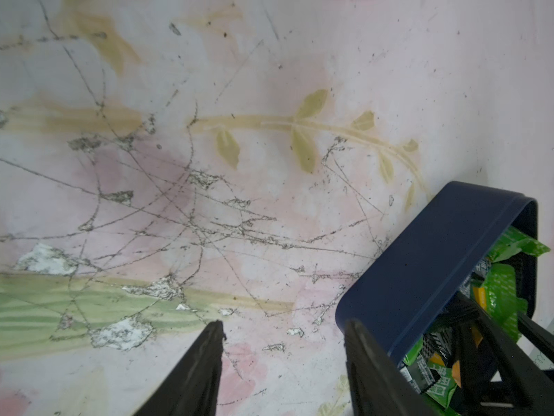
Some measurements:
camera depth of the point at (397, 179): 19.4 cm
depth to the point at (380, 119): 17.0 cm
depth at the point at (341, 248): 18.7 cm
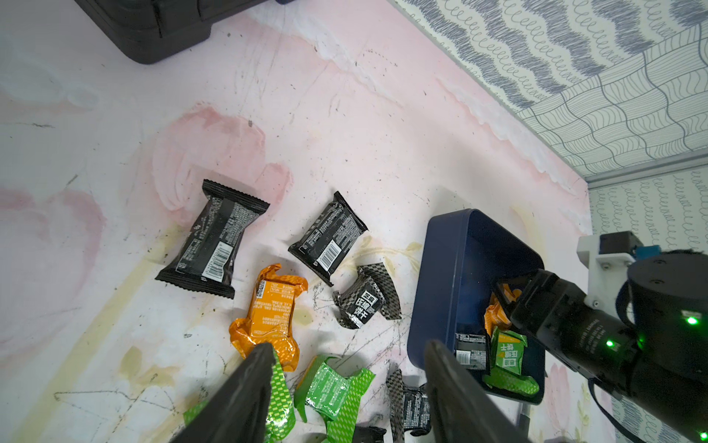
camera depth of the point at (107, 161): 18.2 cm
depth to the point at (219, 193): 20.3 cm
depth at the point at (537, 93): 51.7 cm
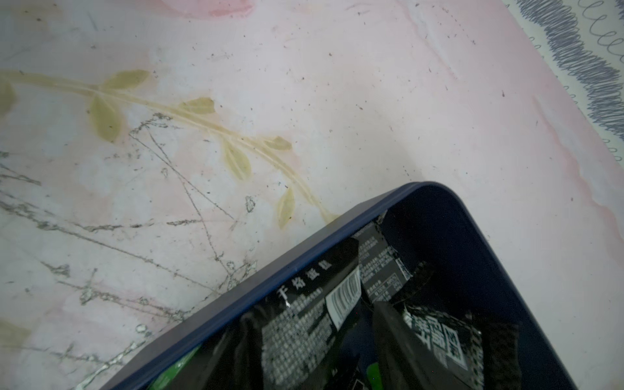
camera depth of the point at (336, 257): 10.4 cm
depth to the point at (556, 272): 19.6 cm
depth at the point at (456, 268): 12.9 cm
